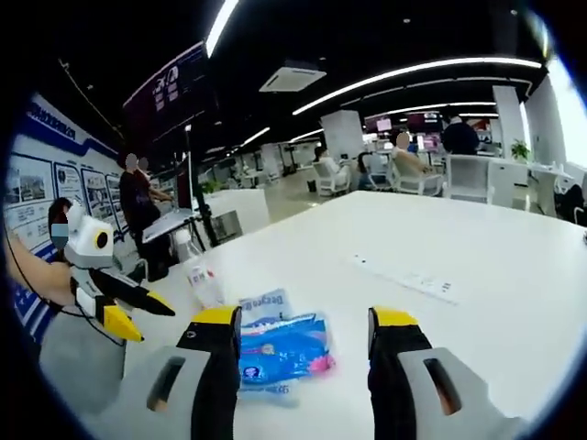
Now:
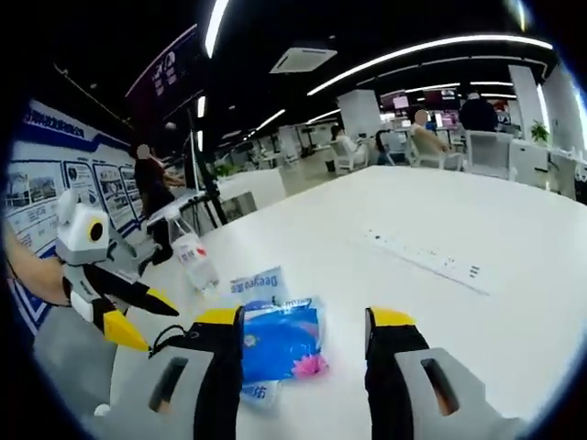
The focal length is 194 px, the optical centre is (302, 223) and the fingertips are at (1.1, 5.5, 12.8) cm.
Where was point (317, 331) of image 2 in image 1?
[325, 337]
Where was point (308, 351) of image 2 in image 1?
[318, 353]
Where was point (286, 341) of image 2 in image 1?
[299, 346]
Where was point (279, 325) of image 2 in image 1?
[291, 334]
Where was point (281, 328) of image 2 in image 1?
[293, 336]
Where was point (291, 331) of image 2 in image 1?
[302, 338]
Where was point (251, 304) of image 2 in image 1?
[262, 320]
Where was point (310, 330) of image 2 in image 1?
[318, 337]
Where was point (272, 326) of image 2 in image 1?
[285, 335]
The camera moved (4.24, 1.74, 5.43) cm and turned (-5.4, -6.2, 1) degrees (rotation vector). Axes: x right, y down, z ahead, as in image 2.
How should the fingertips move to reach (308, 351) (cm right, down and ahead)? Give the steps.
In image 1: (318, 353)
Lens distortion: too large to triangulate
Depth by eye ≈ 16.3 cm
Right of the camera ≈ 0.6 cm
Down from the camera ≈ 12.8 cm
From the fingertips = (right, down, depth) − fingertips = (0.6, 12.8, 16.3) − (1.1, 5.5, 12.8) = (-0.5, 7.3, 3.5) cm
Between the fingers? no
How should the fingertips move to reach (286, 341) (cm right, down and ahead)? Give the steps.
In image 1: (299, 346)
Lens distortion: too large to triangulate
Depth by eye ≈ 17.4 cm
Right of the camera ≈ -1.7 cm
Down from the camera ≈ 12.3 cm
From the fingertips = (right, down, depth) − fingertips = (-1.7, 12.3, 17.4) − (1.1, 5.5, 12.8) = (-2.8, 6.8, 4.6) cm
Between the fingers? no
